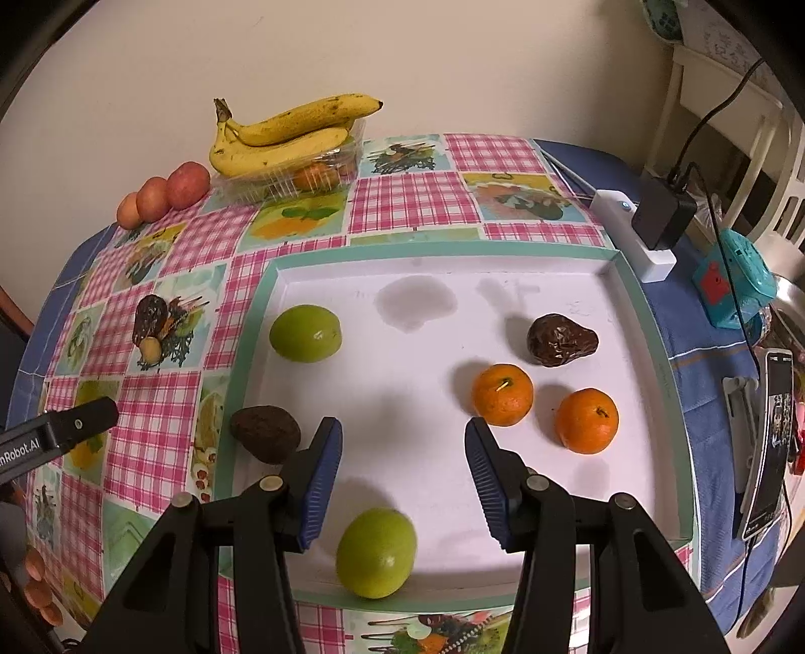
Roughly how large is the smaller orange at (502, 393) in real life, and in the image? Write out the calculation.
True size ~ 3.5 cm
Endpoints: (502, 363), (502, 426)
Size in the image = 426 - 363 = 63 px
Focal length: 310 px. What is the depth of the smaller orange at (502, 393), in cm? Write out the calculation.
Distance = focal length * true size / size in the image = 310 * 3.5 / 63 = 17.2 cm
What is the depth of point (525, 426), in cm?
17.3
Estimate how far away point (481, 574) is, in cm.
13.4
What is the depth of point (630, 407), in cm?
16.9
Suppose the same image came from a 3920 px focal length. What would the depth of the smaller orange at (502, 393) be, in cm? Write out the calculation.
Distance = focal length * true size / size in the image = 3920 * 3.5 / 63 = 217.8 cm
